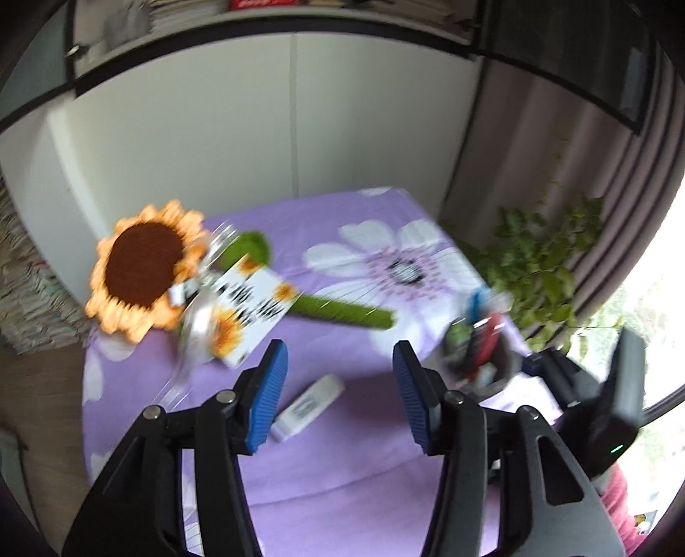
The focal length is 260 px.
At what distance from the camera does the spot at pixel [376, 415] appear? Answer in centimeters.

23.1 cm.

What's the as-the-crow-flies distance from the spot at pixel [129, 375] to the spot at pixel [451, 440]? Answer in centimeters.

33.7 cm.

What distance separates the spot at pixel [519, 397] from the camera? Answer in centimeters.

23.8 cm.

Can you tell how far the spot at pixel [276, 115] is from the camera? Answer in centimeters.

48.5 cm.

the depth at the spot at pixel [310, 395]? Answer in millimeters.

225 mm.

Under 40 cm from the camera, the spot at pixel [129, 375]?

Yes.

